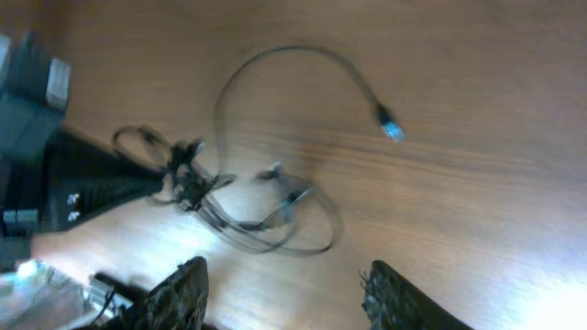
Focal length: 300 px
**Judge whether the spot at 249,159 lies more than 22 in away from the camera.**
No

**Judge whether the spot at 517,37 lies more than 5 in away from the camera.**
Yes

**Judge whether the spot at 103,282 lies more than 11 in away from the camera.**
Yes

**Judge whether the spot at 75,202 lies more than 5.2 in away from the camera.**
Yes

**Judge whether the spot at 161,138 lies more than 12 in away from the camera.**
Yes

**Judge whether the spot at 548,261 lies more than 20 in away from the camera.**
No

